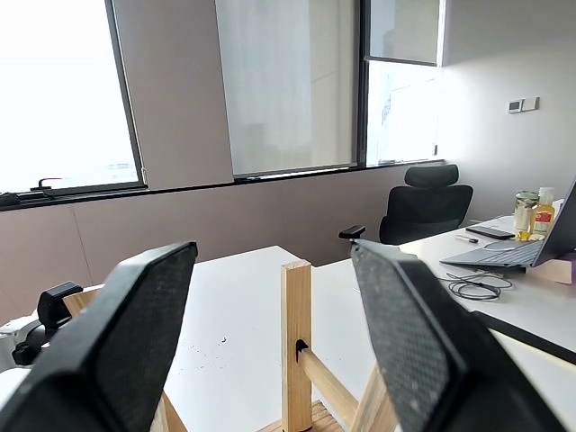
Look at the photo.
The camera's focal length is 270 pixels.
- depth reading for pixel <170, 189>: 4.7 feet
- pixel <230, 408> z distance from camera: 1.3 feet
- farther from lens, pixel <49, 205> or pixel <476, 292>: Pixel <49, 205>
- pixel <131, 70> to pixel <49, 205> dist: 2.3 feet
- real distance pixel <233, 171> to pixel <230, 408>: 4.3 feet
- estimated depth of pixel <263, 93>: 5.3 feet
